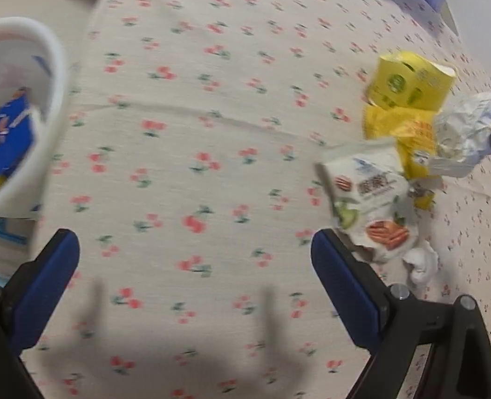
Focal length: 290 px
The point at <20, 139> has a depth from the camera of 20.5cm.
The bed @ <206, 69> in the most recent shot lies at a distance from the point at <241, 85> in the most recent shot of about 3.0cm.
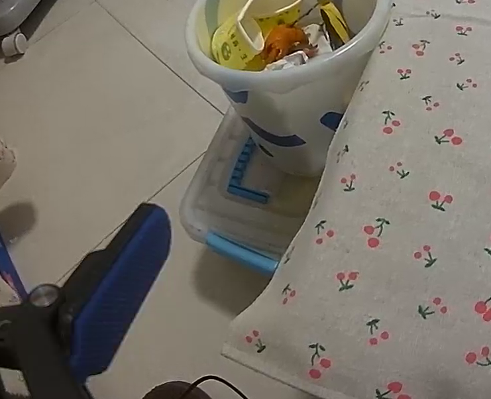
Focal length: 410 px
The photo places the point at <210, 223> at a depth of 45.5cm.
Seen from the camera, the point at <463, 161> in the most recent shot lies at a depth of 22.0cm.
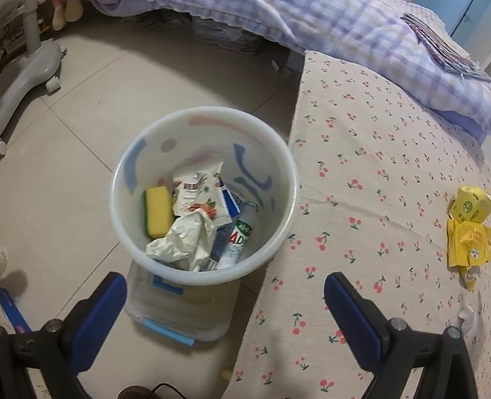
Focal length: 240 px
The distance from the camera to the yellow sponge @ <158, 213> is 26.0cm.
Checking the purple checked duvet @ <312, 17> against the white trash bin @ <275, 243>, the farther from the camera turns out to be the purple checked duvet.
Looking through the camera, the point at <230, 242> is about 33.4cm away.
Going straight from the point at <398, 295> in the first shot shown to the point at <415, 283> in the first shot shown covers 18.4cm.
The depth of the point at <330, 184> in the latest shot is 23.8cm.
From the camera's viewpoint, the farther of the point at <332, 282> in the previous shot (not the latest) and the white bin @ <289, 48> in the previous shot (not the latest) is the white bin @ <289, 48> in the previous shot (not the latest).
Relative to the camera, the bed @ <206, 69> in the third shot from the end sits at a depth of 19.7cm.
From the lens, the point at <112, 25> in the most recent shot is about 83.1cm away.
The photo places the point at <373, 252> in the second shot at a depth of 21.3cm.
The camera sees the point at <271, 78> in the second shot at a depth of 28.9cm.
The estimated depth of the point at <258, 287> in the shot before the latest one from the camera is 53.9cm.
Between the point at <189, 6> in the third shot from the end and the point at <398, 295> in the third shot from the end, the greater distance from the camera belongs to the point at <189, 6> in the third shot from the end.
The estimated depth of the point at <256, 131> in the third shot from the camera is 24.8cm.
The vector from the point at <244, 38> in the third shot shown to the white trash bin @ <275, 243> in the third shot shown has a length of 86.0cm.
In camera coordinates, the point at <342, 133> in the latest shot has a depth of 27.2cm.
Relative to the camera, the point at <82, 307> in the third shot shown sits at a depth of 6.7cm.
